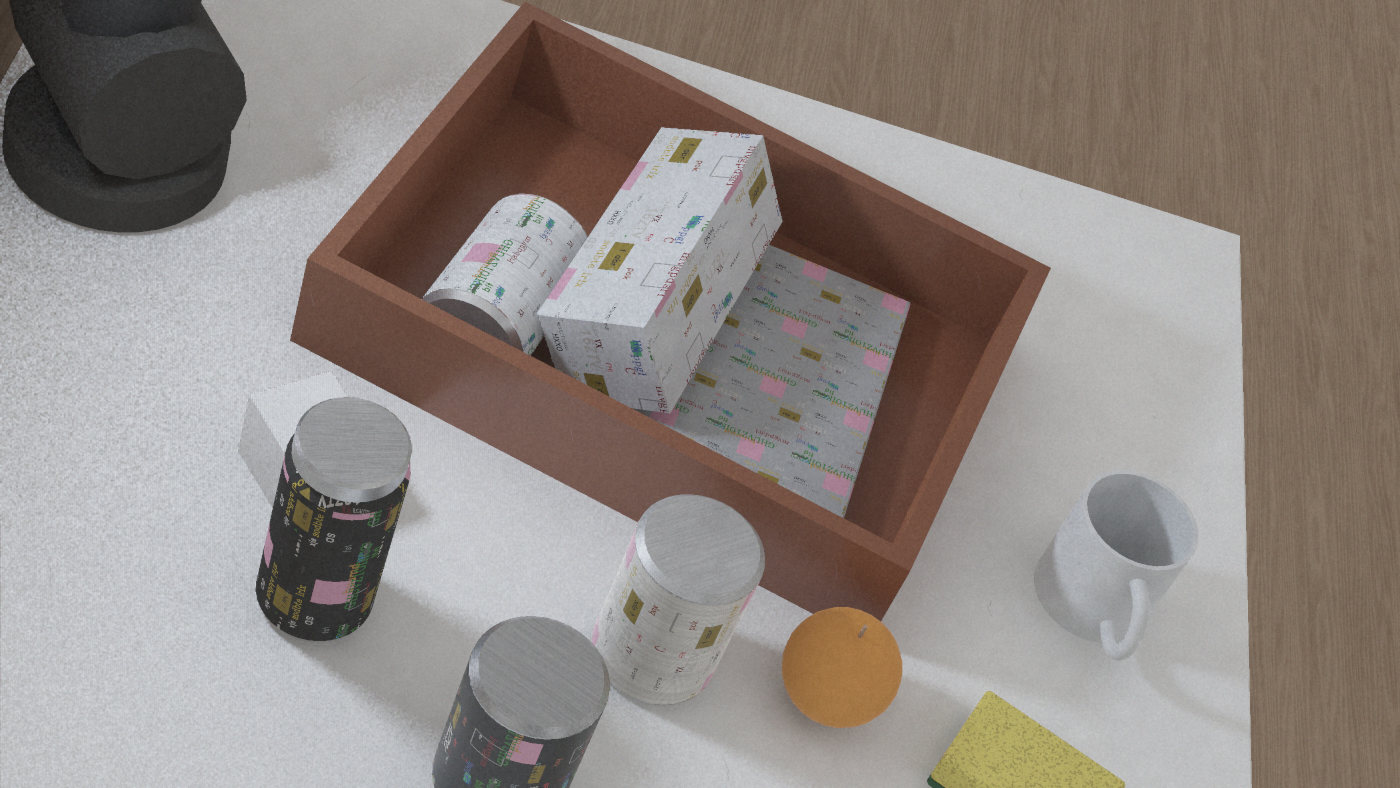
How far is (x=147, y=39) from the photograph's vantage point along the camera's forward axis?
1.340 meters

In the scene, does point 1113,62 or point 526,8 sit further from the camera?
point 1113,62

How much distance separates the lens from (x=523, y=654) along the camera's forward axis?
117.7 centimetres

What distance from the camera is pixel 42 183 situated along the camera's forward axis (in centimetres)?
140.7

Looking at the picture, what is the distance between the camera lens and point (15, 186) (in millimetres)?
1433

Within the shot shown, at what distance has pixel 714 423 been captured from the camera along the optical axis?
56.54 inches

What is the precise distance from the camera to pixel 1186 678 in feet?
4.710

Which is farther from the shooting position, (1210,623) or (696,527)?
(1210,623)

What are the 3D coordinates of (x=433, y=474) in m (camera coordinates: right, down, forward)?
(-0.160, 0.048, 1.377)

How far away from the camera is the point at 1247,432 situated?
2.547 meters

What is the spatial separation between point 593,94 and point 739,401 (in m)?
0.262

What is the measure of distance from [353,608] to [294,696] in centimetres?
5.7

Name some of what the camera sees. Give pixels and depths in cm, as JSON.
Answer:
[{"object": "book", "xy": [794, 377], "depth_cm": 148.1}, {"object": "box", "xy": [663, 267], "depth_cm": 140.3}]

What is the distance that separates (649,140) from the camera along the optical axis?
62.32 inches

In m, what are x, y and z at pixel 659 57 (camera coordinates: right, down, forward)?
(-0.030, -0.247, 1.682)

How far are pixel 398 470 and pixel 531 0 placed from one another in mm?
1582

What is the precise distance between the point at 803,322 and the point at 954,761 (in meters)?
0.339

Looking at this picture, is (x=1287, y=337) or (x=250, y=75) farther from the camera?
(x=1287, y=337)
